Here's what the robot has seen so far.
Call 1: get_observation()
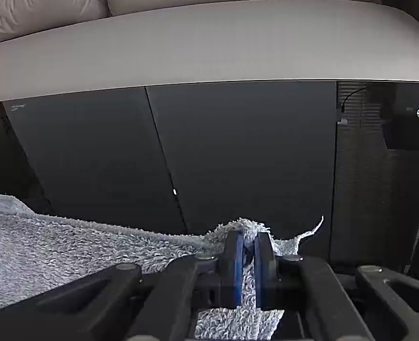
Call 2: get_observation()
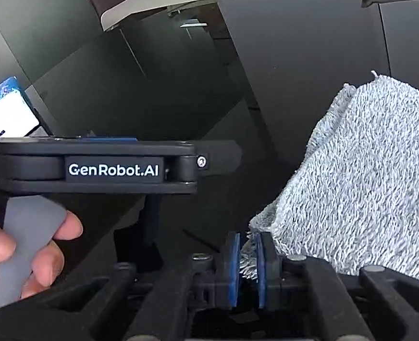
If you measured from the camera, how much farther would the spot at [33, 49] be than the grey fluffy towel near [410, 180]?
246 cm.
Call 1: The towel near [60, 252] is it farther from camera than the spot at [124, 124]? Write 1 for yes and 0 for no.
0
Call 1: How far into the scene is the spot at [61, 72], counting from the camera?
72 cm.
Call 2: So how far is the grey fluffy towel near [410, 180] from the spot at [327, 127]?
7 cm.
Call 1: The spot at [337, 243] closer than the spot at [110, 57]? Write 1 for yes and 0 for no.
1
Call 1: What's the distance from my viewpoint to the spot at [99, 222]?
27 cm.
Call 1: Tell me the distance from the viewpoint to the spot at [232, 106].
38 cm.
